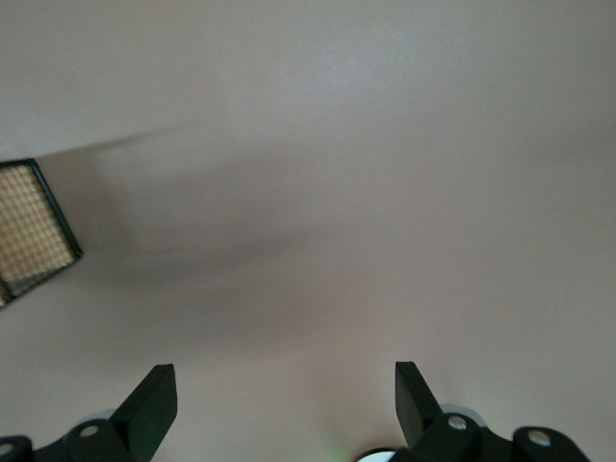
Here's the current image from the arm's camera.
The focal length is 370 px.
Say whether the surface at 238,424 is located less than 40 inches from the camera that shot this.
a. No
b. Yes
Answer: b
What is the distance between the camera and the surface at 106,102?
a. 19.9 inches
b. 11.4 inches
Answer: a
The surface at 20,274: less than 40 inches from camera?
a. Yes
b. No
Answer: a
